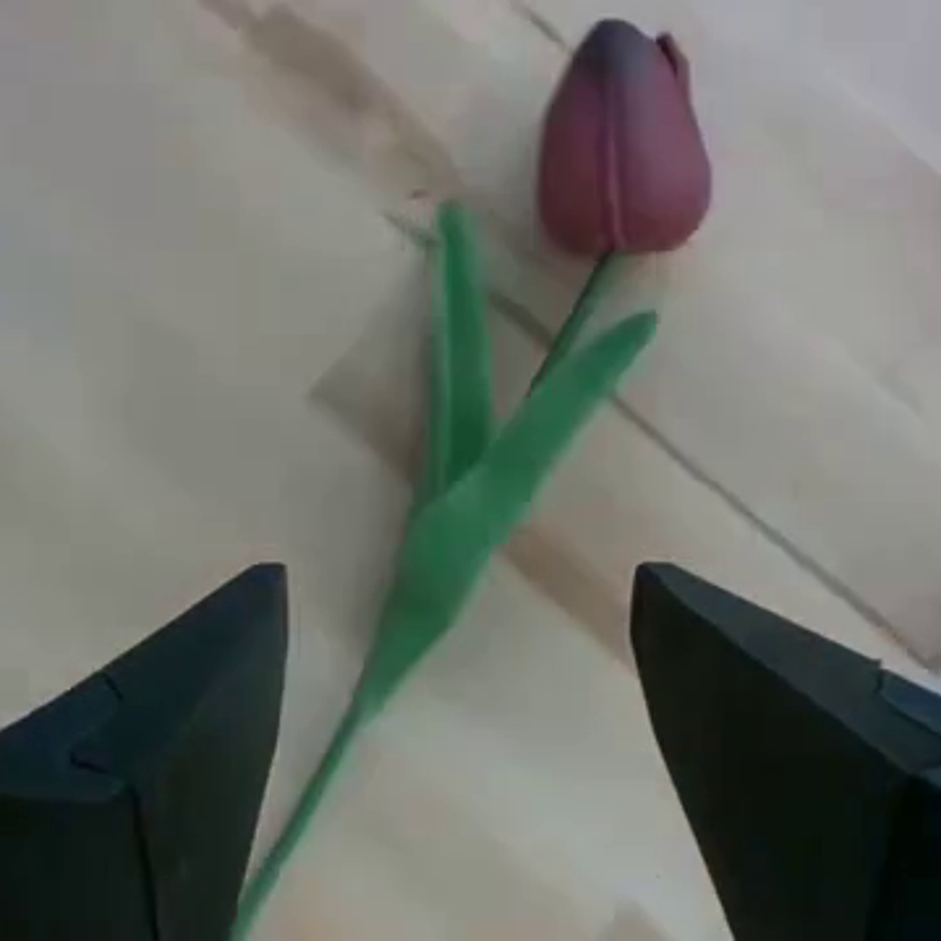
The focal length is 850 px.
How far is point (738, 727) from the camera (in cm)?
8.1
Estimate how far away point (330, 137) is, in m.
0.202
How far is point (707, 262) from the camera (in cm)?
19.8
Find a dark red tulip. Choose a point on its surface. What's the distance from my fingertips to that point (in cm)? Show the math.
Where the fingertips would meet: pixel (482, 610), depth ≈ 10.9 cm
Dark red tulip: pixel (620, 145), depth ≈ 16.9 cm
Ahead = object depth - fingertip depth = 16.9 - 10.9 = 6.0 cm
Right of the fingertips ≈ 3.3 cm
Down from the fingertips ≈ -8.2 cm
Straight-line distance = √(ahead² + right² + down²) = √(6.0² + 3.3² + (-8.2)²) = 10.7 cm
